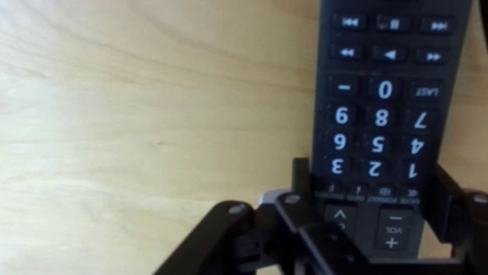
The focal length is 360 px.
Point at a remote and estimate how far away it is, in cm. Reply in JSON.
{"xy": [394, 16], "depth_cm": 11.6}
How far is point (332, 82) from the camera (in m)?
0.13
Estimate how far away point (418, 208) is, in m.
0.15
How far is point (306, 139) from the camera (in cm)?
17.0
